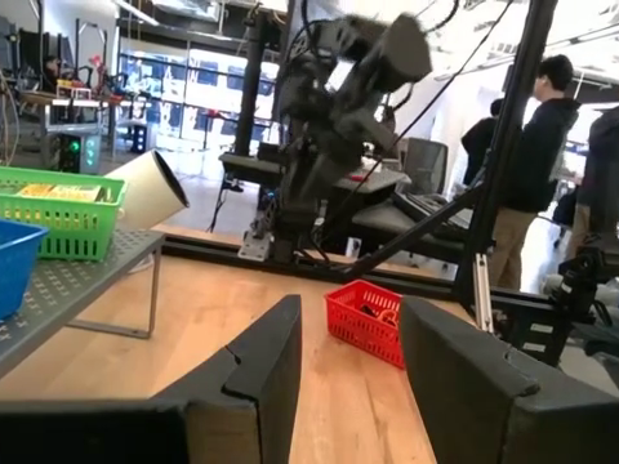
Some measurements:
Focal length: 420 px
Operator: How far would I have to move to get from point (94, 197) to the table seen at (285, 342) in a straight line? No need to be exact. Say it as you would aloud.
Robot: Three hundred eighty-six millimetres
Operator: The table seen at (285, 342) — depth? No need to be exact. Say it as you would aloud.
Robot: Seventy-seven millimetres
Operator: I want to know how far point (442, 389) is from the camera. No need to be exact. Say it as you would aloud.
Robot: Seventy-nine millimetres
